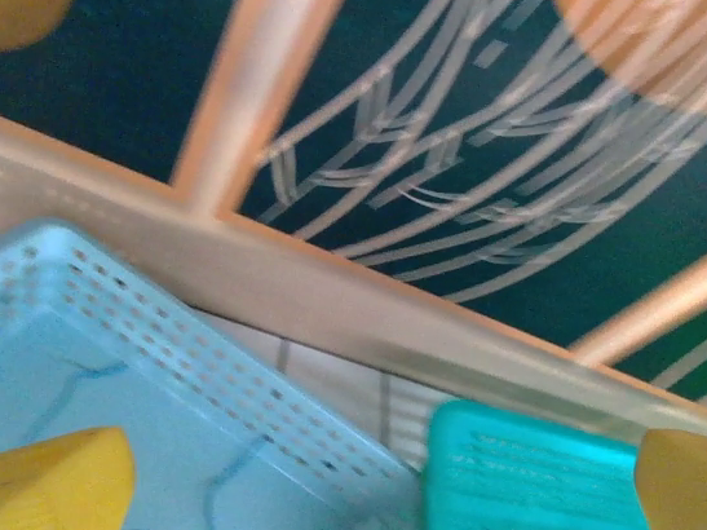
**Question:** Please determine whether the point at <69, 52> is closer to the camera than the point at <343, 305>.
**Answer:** Yep.

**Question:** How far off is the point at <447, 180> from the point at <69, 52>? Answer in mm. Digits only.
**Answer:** 219

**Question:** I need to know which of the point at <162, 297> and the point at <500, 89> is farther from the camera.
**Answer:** point at <162, 297>

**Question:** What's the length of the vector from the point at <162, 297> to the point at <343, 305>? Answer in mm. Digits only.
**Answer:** 141

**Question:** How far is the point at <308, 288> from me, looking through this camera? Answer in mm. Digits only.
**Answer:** 394

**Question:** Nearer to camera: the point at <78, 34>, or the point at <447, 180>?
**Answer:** point at <78, 34>

